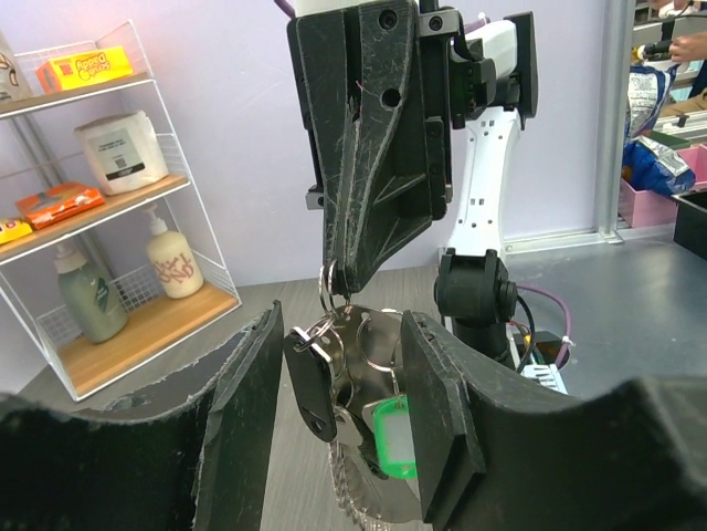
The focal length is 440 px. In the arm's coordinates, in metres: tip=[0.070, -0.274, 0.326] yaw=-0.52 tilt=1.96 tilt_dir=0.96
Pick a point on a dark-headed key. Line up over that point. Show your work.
Dark-headed key: at (309, 384)
Going straight down, the gripper lands at: (352, 349)
Gap right in the picture ≈ -0.018 m
Gap up in the picture ≈ -0.007 m
Picture right, in the arm's axes = (cos(yaw), sin(yaw)) = (cos(-0.52), sin(-0.52)) = (0.868, -0.497)
Picture up, in the arm's axes = (-sin(yaw), cos(yaw)) = (0.497, 0.868)
Move = gap right × picture right + gap up × picture up = -0.018 × (0.868, -0.497) + (-0.007) × (0.497, 0.868) = (-0.019, 0.003) m
Goal = tip + move = (0.070, -0.274) + (-0.019, 0.003) = (0.051, -0.271) m
Distance to move = √((-0.019)² + 0.003²) = 0.019 m
Lined up before moving (within 0.02 m)? 0.019 < 0.02, so yes
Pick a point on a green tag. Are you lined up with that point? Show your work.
Green tag: at (394, 438)
Going straight down, the gripper lands at: (352, 349)
Gap right in the picture ≈ 0.008 m
Gap up in the picture ≈ -0.016 m
Picture right, in the arm's axes = (cos(yaw), sin(yaw)) = (cos(-0.52), sin(-0.52)) = (0.868, -0.497)
Picture up, in the arm's axes = (-sin(yaw), cos(yaw)) = (0.497, 0.868)
Move = gap right × picture right + gap up × picture up = 0.008 × (0.868, -0.497) + (-0.016) × (0.497, 0.868) = (-0.001, -0.018) m
Goal = tip + move = (0.070, -0.274) + (-0.001, -0.018) = (0.069, -0.292) m
Distance to move = √((-0.001)² + (-0.018)²) = 0.018 m
Lined up (within 0.02 m)? 0.018 < 0.02, so yes
